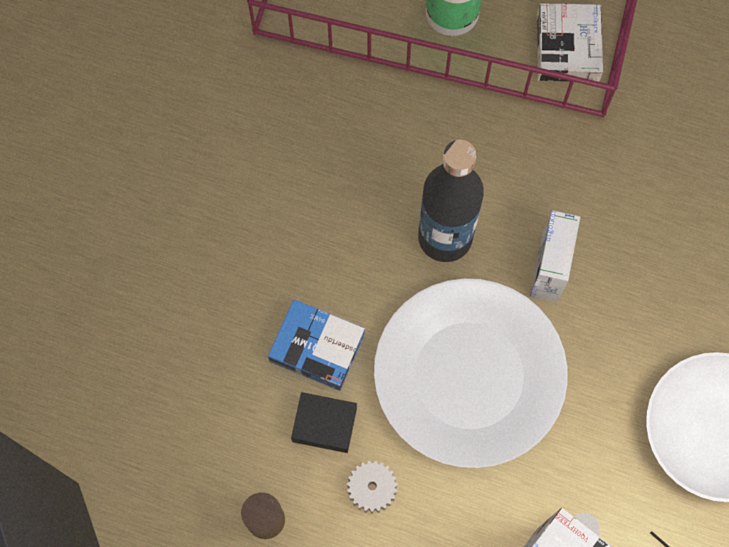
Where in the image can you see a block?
(324,422)

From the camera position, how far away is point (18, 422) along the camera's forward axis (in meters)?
1.35

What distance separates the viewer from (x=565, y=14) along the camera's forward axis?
1456 millimetres

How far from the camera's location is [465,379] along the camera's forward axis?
1.36 m

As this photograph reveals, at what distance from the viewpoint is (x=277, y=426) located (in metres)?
1.34

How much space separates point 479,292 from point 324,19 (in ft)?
1.12

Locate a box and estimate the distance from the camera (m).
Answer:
(554, 256), 1.315 m

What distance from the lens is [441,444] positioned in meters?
1.32

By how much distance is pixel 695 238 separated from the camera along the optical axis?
1406 mm

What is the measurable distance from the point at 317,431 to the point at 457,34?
0.49 m

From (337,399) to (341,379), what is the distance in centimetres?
2.1

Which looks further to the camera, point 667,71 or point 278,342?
point 667,71

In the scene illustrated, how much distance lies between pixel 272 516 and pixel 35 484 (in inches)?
12.76

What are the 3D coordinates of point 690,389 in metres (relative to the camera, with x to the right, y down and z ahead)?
(0.341, 0.122, 1.348)

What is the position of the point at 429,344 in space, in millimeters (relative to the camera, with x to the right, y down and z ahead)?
(69, 75, 1367)

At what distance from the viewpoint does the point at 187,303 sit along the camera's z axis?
1.39 meters

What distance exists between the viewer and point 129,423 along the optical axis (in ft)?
4.42
